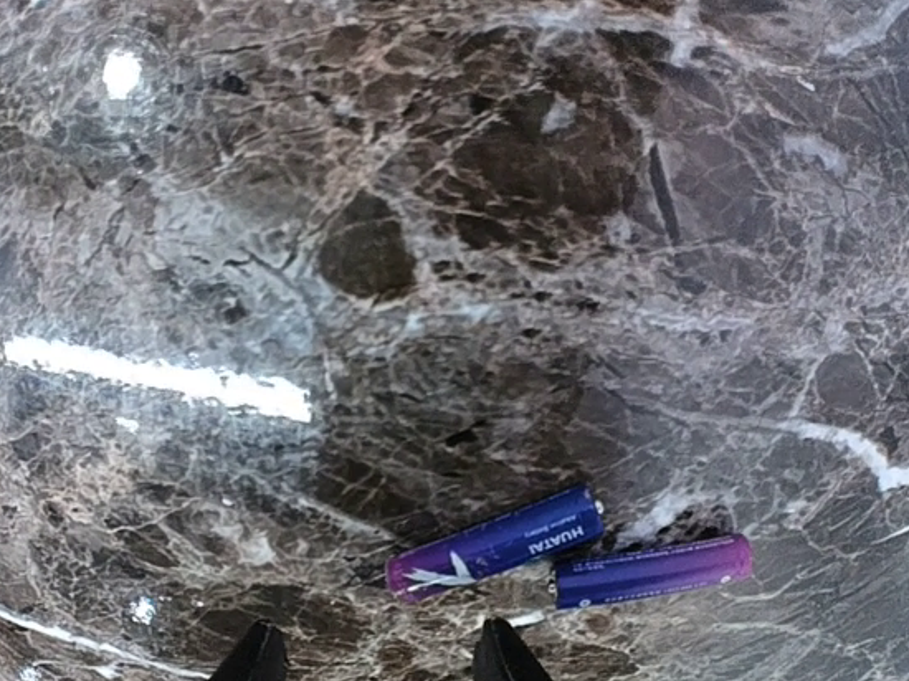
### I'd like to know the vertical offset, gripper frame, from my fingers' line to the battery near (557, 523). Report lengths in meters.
Should be 0.020 m up.

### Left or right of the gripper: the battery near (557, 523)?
Looks like right.

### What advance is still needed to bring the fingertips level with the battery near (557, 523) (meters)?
The battery near (557, 523): 0.010 m.

